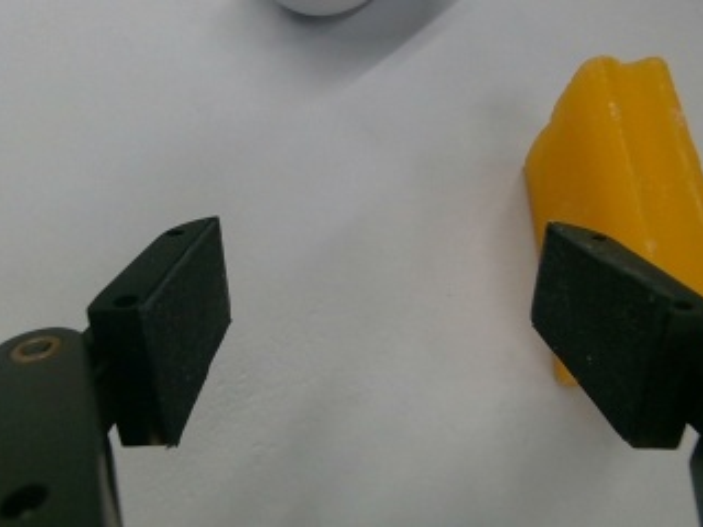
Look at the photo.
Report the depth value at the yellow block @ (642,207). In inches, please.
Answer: approx. 5.8 inches
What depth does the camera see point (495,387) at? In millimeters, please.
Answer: approx. 190 millimeters
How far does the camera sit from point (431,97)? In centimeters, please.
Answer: approx. 24.6 centimeters
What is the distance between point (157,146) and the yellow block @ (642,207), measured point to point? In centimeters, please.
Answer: approx. 20.4 centimeters
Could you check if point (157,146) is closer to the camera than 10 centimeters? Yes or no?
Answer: no
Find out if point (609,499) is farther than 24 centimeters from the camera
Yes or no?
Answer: no
